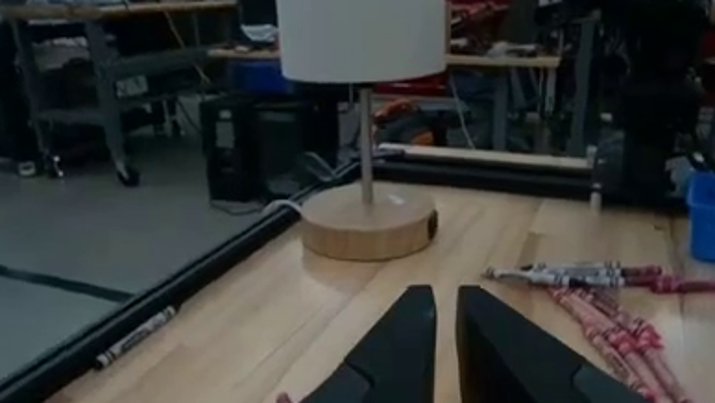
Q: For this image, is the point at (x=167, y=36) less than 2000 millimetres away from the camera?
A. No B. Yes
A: A. No
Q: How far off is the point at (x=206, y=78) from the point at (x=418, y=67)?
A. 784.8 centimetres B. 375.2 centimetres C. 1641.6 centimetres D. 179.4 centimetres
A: B. 375.2 centimetres
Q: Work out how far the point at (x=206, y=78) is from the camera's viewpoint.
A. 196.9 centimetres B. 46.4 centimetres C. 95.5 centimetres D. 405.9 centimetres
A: D. 405.9 centimetres
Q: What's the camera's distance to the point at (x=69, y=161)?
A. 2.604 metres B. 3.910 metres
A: B. 3.910 metres
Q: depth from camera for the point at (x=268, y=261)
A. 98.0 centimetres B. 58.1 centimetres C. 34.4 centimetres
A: B. 58.1 centimetres
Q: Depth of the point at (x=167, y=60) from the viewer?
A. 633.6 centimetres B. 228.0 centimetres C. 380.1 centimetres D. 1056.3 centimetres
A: C. 380.1 centimetres
